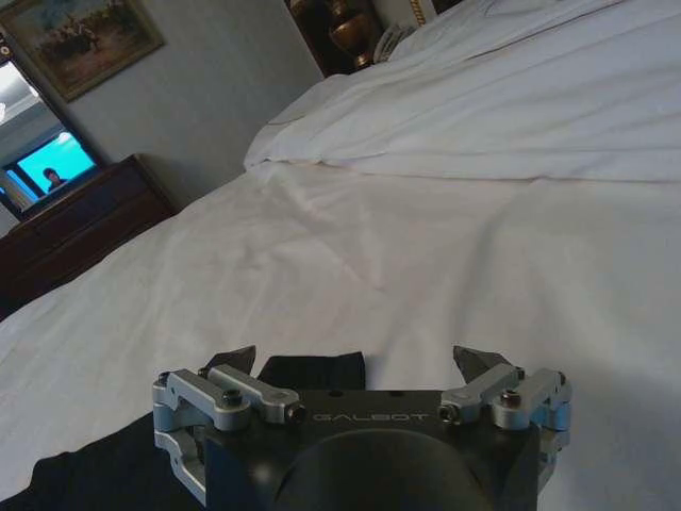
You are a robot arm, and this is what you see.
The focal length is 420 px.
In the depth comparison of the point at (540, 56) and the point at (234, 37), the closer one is the point at (540, 56).
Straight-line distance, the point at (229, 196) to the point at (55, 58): 253.9 cm.
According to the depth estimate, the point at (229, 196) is 117.6 cm from the camera.
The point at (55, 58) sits 277.6 cm from the camera.
